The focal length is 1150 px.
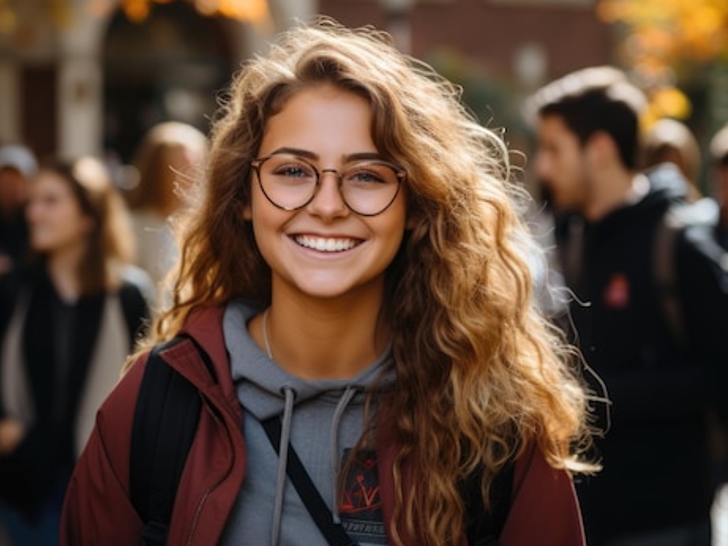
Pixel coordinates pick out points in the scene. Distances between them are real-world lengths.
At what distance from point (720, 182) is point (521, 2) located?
49.1 feet

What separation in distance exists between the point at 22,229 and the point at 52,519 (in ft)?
8.25

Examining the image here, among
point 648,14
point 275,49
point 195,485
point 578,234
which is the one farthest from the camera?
point 648,14

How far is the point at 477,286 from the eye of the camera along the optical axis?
235 centimetres

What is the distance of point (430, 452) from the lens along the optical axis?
2066mm

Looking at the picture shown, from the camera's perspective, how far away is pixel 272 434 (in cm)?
209

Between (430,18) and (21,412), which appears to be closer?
(21,412)

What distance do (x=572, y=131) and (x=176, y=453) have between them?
86.3 inches

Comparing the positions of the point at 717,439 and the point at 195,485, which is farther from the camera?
the point at 717,439

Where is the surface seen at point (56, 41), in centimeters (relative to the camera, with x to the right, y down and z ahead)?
(-424, -318, 1577)

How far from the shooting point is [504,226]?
7.95 feet

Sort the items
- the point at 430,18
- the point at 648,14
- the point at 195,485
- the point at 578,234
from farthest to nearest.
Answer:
1. the point at 430,18
2. the point at 648,14
3. the point at 578,234
4. the point at 195,485

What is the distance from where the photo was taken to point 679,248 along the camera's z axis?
352cm

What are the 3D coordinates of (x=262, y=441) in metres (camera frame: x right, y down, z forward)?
(-0.19, 0.31, 2.11)

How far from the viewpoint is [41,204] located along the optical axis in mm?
4430

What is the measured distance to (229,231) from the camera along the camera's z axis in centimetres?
240

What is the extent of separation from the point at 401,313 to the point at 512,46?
1865 cm

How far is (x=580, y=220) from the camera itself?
3.81 metres

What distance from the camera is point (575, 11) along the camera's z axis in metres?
20.6

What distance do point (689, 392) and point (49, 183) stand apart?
2.52 metres

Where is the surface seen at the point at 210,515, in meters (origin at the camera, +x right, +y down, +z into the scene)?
(-0.27, 0.42, 1.99)

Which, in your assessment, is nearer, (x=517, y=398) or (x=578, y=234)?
(x=517, y=398)

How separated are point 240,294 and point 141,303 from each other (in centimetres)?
207
